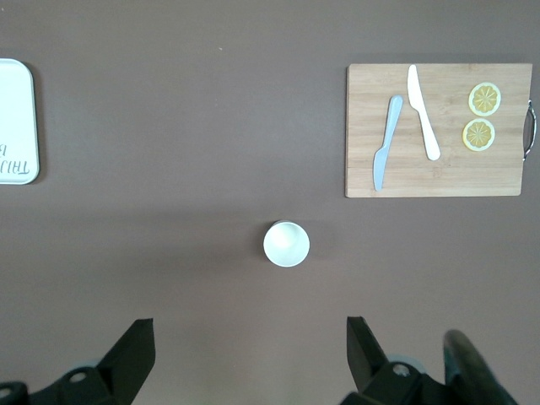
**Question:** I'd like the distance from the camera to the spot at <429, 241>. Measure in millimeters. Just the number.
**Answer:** 632

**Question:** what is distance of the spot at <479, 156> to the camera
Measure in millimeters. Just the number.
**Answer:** 604

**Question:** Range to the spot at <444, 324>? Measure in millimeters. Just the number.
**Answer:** 653

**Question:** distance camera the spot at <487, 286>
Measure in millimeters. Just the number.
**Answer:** 645

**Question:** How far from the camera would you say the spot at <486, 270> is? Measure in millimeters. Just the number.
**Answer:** 641

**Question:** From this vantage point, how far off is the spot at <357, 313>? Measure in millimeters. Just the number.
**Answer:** 647

